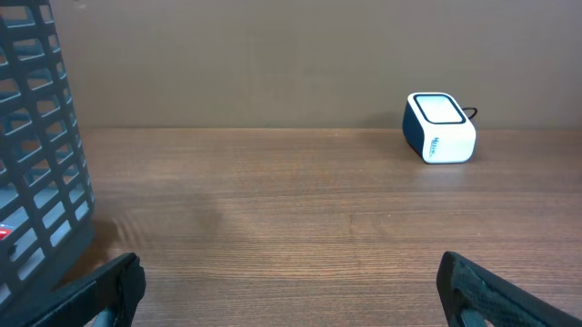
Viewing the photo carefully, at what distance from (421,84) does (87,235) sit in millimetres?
604

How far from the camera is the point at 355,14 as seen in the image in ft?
1.73

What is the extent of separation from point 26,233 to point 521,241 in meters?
0.50

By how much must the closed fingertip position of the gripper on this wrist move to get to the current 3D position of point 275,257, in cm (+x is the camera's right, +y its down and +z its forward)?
(-1.7, 6.8, 22.6)

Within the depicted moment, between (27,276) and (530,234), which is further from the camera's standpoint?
(530,234)

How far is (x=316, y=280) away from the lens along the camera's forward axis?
297mm

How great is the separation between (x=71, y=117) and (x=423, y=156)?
1.589ft

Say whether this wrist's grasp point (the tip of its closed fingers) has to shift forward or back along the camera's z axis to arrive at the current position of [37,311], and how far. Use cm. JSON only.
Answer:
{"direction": "back", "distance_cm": 3.5}

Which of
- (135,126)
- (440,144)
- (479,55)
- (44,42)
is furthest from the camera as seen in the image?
(135,126)

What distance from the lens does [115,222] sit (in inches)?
14.46

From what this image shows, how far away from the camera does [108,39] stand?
55.0 centimetres

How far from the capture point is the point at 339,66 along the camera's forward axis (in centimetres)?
57.4

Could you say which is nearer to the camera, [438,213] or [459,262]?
[459,262]

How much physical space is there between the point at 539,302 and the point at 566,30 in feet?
2.33

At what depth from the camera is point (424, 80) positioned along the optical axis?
0.59 m

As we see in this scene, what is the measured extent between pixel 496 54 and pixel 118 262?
691mm

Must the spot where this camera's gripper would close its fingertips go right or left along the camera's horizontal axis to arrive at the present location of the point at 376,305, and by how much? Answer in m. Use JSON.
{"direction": "right", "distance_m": 0.080}

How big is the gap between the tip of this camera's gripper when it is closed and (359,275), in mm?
232

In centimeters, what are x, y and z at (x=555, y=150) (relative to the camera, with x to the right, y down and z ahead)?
(48.5, -2.5, 53.8)

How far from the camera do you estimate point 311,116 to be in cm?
62.6

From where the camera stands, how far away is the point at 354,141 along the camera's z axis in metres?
0.57

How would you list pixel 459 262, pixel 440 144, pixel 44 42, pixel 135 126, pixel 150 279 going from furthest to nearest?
pixel 135 126
pixel 440 144
pixel 150 279
pixel 44 42
pixel 459 262

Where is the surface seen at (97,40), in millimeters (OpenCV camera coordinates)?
(-366, -233, 550)

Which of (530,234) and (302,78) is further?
(302,78)

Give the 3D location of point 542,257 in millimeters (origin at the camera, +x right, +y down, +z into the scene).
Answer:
(275, 103, 321)

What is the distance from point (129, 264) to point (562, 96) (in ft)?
2.65

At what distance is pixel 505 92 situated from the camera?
595 millimetres
